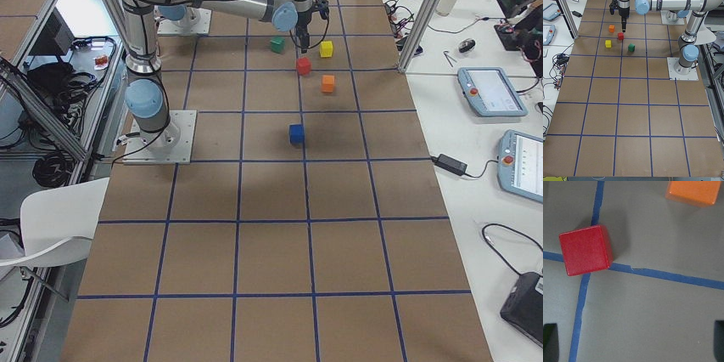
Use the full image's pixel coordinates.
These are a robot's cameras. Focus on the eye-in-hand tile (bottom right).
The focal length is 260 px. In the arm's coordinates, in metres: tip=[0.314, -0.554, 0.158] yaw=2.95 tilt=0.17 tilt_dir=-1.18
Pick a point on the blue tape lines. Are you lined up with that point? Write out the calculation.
Blue tape lines: pixel (658, 274)
Where the gripper would land: (637, 284)
Offset right in the picture ≈ 0.026 m
Offset up in the picture ≈ 0.012 m
Picture right, in the arm's axes = (cos(yaw), sin(yaw)) = (cos(2.95), sin(2.95)) = (-0.982, 0.190)
Picture up, in the arm's axes = (-sin(yaw), cos(yaw)) = (-0.190, -0.982)
Move = offset right × picture right + offset up × picture up = 0.026 × (-0.982, 0.190) + 0.012 × (-0.190, -0.982) = (-0.028, -0.007) m
New position = tip + move = (0.314, -0.554) + (-0.028, -0.007) = (0.286, -0.561) m
Distance to move = √((-0.028)² + (-0.007)²) = 0.029 m
Lined up (within 0.02 m)? 0.029 ≥ 0.02, so no
